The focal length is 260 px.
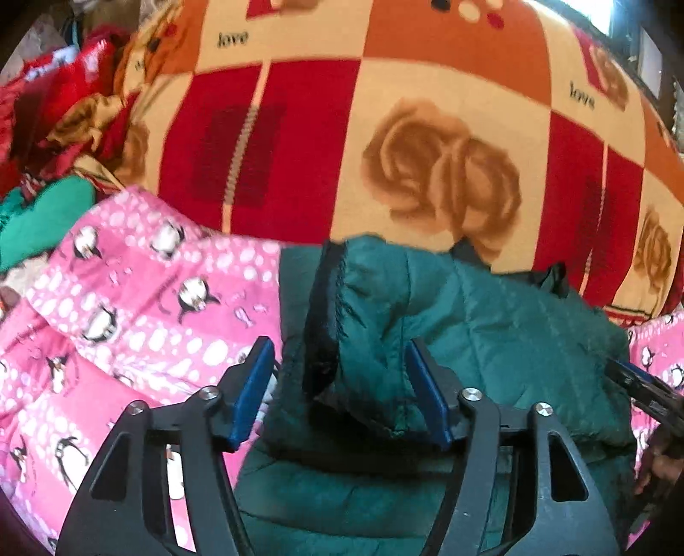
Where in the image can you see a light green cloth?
[42,214]

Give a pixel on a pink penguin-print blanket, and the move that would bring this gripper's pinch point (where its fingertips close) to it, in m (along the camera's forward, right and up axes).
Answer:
[141,308], offset (0.078, -0.196, 0.007)

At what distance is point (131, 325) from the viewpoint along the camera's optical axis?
192mm

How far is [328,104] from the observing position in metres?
0.27

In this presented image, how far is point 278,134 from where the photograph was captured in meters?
0.28

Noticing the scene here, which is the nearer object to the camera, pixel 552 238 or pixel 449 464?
pixel 449 464

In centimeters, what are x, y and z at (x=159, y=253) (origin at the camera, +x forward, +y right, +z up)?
(26.1, -21.3, 3.3)

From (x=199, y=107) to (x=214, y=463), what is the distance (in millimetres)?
414

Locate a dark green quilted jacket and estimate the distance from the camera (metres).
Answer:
[492,325], 0.168 metres

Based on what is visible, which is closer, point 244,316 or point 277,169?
point 244,316

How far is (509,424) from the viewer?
62 mm

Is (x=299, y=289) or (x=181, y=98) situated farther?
(x=181, y=98)

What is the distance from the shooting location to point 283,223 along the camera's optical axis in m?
0.30

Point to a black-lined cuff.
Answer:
(364, 299)

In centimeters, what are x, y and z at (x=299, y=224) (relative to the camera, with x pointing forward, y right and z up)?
(29.9, -4.6, 6.5)

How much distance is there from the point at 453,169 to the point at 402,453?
279 mm

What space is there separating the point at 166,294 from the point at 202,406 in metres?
0.21

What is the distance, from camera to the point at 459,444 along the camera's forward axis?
0.201 feet

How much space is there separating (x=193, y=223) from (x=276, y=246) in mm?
131

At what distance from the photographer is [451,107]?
9.36 inches

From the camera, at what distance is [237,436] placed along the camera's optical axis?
64mm
